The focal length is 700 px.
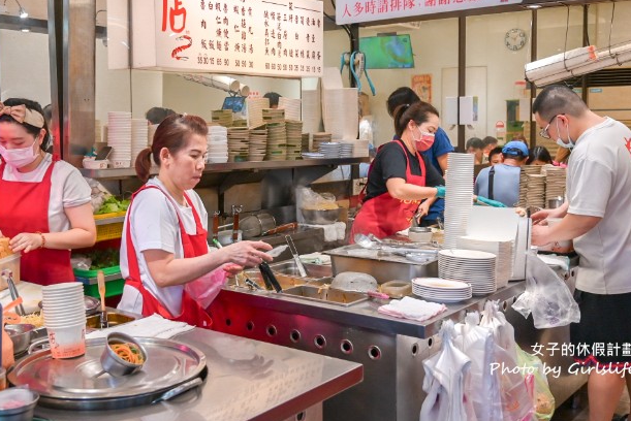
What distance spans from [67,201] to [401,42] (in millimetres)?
7483

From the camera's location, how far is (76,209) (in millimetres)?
3270

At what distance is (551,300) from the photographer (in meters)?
3.40

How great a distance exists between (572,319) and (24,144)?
8.77ft

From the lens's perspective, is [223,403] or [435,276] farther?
[435,276]

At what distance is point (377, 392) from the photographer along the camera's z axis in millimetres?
2743

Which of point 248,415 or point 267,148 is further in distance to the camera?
point 267,148

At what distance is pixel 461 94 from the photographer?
8194 millimetres

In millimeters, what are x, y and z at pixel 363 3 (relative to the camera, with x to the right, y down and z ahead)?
(229, -1002, 3364)

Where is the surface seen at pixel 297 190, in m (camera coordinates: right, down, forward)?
(-0.15, -0.17, 5.93)

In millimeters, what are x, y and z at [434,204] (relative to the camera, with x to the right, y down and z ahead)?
(823, -44, 4989)

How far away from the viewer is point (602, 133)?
3526 millimetres

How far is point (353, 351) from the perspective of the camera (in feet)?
9.24

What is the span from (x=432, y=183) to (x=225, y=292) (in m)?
2.17

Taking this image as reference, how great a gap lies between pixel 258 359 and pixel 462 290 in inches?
49.7

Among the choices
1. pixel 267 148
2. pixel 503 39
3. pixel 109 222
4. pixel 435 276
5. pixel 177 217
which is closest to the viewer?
pixel 177 217

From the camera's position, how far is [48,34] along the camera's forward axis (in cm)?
398

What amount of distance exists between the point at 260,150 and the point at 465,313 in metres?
2.62

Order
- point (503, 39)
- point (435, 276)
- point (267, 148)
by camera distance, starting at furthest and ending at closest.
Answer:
point (503, 39), point (267, 148), point (435, 276)

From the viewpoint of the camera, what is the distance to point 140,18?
4.30 metres

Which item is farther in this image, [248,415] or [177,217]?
[177,217]

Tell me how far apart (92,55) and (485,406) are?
9.46ft

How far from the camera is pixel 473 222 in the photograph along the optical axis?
135 inches
